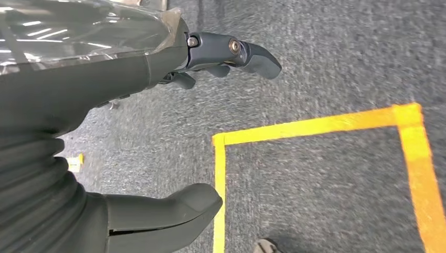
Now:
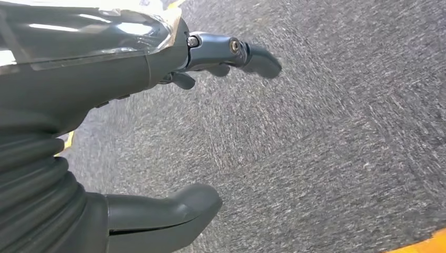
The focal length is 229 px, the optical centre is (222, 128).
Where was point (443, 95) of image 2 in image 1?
out of view
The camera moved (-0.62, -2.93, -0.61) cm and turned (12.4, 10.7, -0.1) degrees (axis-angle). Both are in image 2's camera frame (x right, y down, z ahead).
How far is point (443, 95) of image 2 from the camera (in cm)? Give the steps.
Same point in image 1: out of view, so can't triangulate
Estimated depth ≈ 34.4 cm
